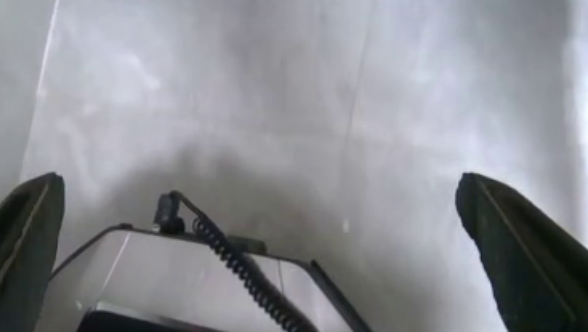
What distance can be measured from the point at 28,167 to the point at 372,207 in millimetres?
583

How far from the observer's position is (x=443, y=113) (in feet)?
2.49

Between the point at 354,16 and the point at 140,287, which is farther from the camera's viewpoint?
the point at 354,16

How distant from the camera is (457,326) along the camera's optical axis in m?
0.71

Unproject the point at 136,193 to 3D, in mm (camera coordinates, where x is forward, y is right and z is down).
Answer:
(820, -254, 44)

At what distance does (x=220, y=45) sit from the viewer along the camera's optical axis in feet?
2.75

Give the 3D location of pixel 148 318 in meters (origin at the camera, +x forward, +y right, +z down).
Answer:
(0.542, -0.157, 0.165)

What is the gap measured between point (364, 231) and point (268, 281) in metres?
0.26

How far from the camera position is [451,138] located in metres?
0.75

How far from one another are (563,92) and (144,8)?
2.078 feet

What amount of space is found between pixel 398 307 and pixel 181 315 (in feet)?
1.06

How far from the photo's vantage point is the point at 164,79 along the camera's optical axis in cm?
84.5

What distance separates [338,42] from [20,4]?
0.51 m

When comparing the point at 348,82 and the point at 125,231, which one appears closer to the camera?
the point at 125,231

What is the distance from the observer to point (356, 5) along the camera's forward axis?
80.9 cm

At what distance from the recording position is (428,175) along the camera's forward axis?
0.75m

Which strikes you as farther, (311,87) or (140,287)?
(311,87)

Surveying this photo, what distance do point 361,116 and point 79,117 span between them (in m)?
0.47

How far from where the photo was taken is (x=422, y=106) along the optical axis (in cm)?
76.6

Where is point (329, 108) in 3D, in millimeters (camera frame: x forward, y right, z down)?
(790, 49, -83)

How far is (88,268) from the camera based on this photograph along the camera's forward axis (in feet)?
1.85
